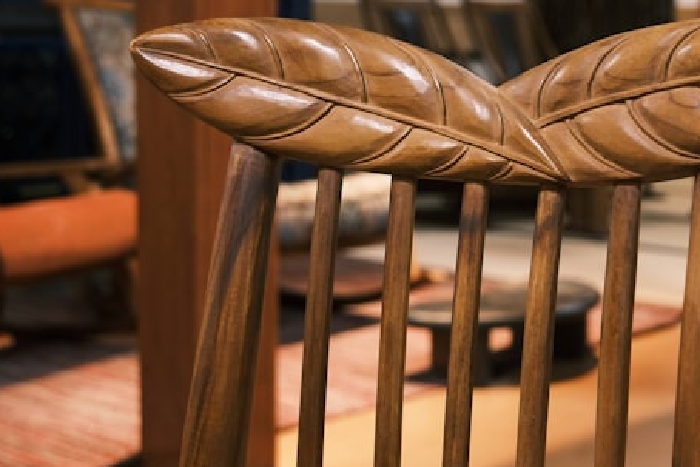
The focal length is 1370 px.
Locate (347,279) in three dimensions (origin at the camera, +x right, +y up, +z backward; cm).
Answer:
(-1, -17, -503)

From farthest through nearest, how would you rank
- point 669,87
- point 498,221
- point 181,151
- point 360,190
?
point 498,221 > point 360,190 > point 181,151 > point 669,87

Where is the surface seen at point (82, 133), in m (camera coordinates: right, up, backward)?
(-1.08, 0.41, -5.72)

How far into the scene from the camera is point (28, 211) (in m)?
4.01

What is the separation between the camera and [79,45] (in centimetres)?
463

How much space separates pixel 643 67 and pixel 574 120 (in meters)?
0.06

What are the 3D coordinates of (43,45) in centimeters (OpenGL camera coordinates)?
(-122, 76, -565)

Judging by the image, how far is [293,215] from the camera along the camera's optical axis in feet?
14.3

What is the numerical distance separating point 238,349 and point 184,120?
2.04m

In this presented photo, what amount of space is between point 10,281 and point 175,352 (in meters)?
1.04

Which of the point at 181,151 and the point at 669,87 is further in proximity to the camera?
the point at 181,151

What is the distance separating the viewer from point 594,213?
6633 millimetres

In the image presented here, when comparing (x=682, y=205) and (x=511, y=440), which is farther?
(x=682, y=205)

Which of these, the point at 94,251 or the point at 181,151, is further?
the point at 94,251

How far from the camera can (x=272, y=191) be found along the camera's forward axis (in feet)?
3.29

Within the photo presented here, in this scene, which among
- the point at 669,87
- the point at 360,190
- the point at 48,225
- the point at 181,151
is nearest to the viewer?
the point at 669,87

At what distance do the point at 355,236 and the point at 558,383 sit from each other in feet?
3.39

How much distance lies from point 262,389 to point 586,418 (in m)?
0.90

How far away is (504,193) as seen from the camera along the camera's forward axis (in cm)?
741

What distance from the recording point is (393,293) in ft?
3.17

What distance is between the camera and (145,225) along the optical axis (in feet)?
10.2

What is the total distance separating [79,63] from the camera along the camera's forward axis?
15.4 feet

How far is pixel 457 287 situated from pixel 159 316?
7.13 feet
